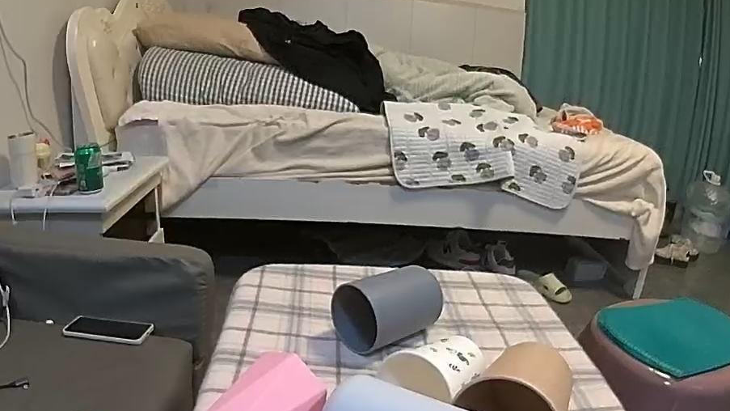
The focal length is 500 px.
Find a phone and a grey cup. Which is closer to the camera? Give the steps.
Phone: at (108, 328), depth: about 84.7 cm
Grey cup: at (387, 308), depth: about 46.3 cm
Depths: 46.3 < 84.7
Closer to the camera: grey cup
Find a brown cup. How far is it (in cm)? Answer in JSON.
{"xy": [523, 387], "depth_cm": 33.7}
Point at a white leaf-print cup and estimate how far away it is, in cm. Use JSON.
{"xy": [438, 362], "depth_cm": 36.4}
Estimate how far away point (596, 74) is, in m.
2.74
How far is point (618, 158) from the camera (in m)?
1.50
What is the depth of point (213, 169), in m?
1.53
